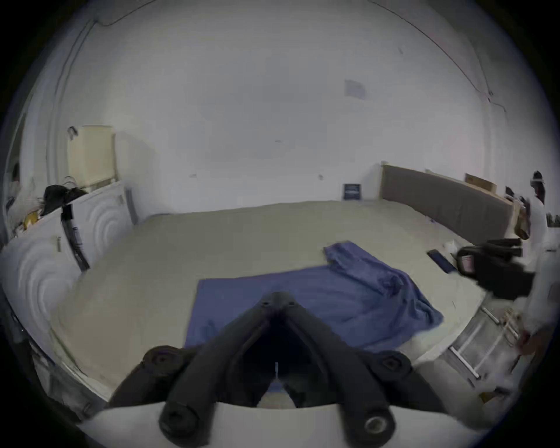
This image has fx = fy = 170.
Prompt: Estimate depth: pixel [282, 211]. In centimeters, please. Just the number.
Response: 107

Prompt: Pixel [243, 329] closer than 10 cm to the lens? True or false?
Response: True

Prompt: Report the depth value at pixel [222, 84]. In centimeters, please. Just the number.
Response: 85

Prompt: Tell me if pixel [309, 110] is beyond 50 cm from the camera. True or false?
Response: True

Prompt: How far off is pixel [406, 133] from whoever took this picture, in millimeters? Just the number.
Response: 1194

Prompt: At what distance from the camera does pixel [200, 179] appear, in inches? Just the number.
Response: 43

